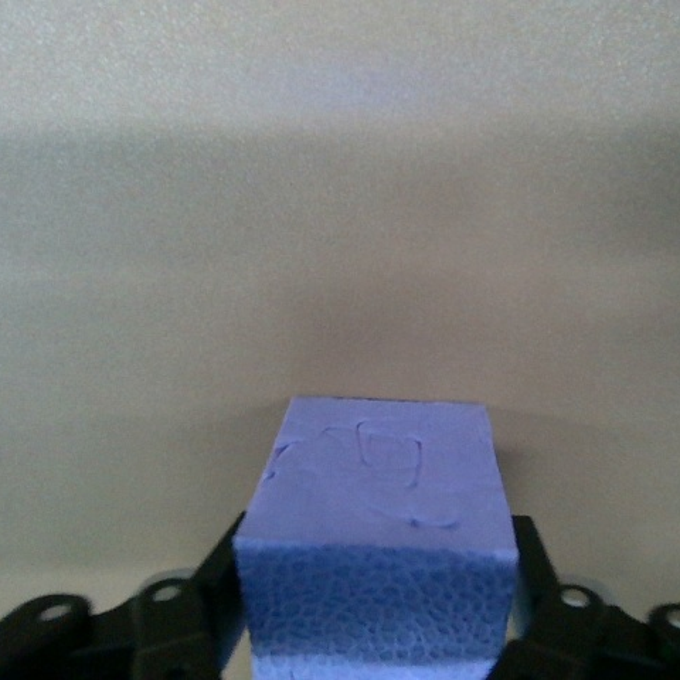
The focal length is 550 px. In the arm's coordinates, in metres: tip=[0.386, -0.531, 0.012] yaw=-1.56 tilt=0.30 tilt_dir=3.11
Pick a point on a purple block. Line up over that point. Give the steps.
Purple block: pixel (377, 551)
Where the gripper would land: (390, 509)
Gap right in the image ≈ 0.002 m
Gap up in the image ≈ 0.038 m, after correcting for the viewing angle (in raw pixels, the point is below the landing spot)
Image right, in the arm's axes = (cos(yaw), sin(yaw)) = (cos(-1.56), sin(-1.56)) = (0.011, -1.000)
Image up, in the arm's axes = (-sin(yaw), cos(yaw)) = (1.000, 0.011)
Move = gap right × image right + gap up × image up = 0.002 × (0.011, -1.000) + 0.038 × (1.000, 0.011) = (0.038, -0.002) m
Goal = tip + move = (0.386, -0.531) + (0.038, -0.002) = (0.424, -0.533) m
Distance to move = √(0.038² + (-0.002)²) = 0.038 m
Lined up already (within 0.02 m)? 0.038 ≥ 0.02, so no
